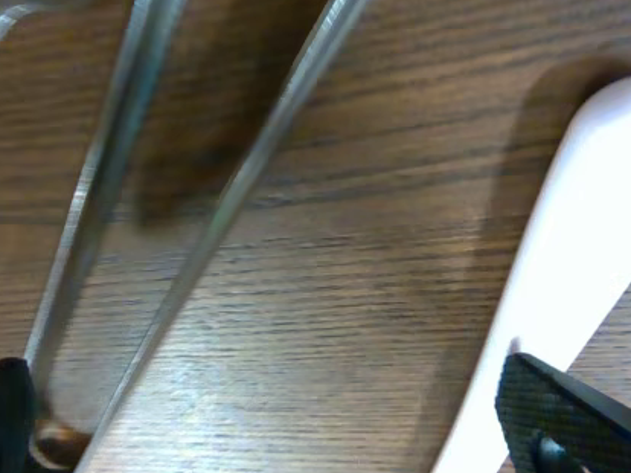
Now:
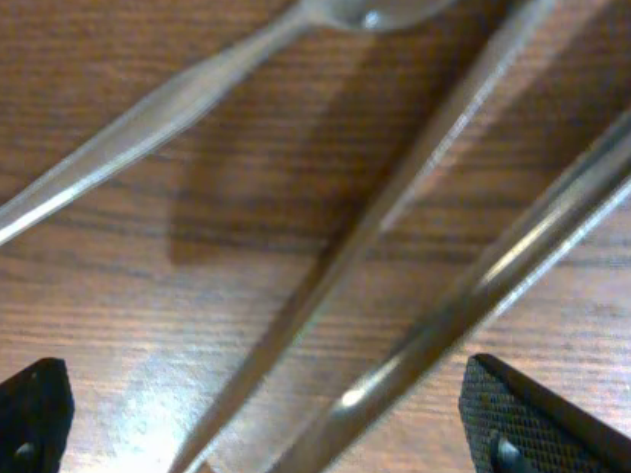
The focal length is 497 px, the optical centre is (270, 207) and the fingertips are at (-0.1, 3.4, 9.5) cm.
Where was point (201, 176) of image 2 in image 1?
out of view
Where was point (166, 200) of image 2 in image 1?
out of view
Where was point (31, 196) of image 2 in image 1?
out of view
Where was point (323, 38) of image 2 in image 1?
[31, 21]
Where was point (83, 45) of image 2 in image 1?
out of view
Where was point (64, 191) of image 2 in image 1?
out of view
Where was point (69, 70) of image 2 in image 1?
out of view
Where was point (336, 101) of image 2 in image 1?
[60, 78]
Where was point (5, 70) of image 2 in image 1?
out of view
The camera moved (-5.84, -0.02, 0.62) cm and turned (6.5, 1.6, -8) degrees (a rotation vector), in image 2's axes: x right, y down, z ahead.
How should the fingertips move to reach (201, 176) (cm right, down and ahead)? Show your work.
Match in image 1: out of view, so can't triangulate
Estimated depth ≈ 11.2 cm
Right of the camera = (x - centre x) * depth / focal length = (201 - 270) * 11.2 / 497 = -1.6 cm
Down from the camera = (y - centre y) * depth / focal length = (176 - 207) * 11.2 / 497 = -0.7 cm
From the fingertips = (right, down, depth) - fingertips = (-1.6, -0.7, 11.2) - (-0.1, 3.4, 9.5) = (-1.5, -4.1, 1.7) cm
Would closing now pinch that exact spot? no
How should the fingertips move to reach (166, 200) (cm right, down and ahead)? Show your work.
Match in image 1: out of view, so can't triangulate
Estimated depth ≈ 11.5 cm
Right of the camera = (x - centre x) * depth / focal length = (166 - 270) * 11.5 / 497 = -2.4 cm
Down from the camera = (y - centre y) * depth / focal length = (200 - 207) * 11.5 / 497 = -0.2 cm
From the fingertips = (right, down, depth) - fingertips = (-2.4, -0.2, 11.5) - (-0.1, 3.4, 9.5) = (-2.3, -3.6, 2.0) cm
Would closing now pinch that exact spot? no
